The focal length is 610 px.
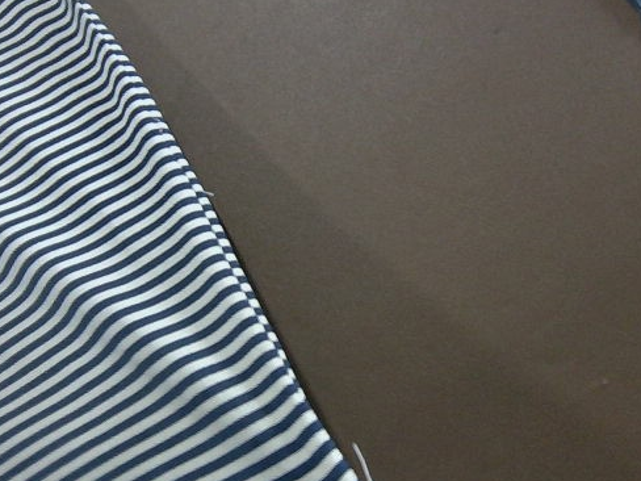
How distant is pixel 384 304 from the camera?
0.21 meters

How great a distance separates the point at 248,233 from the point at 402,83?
0.265 feet

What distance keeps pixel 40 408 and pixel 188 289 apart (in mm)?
66

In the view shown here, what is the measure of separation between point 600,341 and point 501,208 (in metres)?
0.06

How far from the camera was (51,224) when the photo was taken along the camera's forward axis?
23.2 centimetres

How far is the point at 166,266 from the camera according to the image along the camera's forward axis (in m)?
0.21

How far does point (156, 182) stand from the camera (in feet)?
0.73

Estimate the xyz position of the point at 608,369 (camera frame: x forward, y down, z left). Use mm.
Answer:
(195, 42, -94)

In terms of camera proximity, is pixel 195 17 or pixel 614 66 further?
pixel 195 17

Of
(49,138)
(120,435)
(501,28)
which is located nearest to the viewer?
(120,435)

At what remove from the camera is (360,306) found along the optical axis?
217mm

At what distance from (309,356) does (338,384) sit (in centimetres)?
1.4

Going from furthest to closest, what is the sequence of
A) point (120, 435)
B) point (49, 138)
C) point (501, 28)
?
point (49, 138) > point (501, 28) > point (120, 435)

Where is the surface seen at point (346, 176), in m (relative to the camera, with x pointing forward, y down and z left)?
(0.226, -0.024, -0.010)

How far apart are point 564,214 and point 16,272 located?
0.20 metres

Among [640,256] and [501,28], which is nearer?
[640,256]

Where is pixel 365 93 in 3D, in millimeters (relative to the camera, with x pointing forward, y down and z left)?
(230, -56, -17)

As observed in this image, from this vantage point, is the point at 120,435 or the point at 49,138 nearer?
the point at 120,435

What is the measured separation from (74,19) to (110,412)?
0.16m

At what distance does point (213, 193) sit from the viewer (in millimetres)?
237

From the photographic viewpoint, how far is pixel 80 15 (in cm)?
24.9

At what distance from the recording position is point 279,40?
0.794 feet

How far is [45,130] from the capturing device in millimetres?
246
